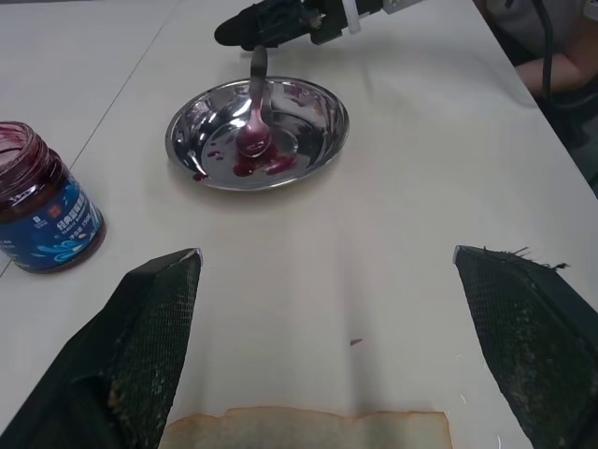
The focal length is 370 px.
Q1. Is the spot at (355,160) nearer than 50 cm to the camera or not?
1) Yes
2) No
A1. 1)

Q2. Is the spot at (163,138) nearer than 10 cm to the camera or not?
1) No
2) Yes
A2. 1)

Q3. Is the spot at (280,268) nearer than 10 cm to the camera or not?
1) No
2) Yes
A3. 1)

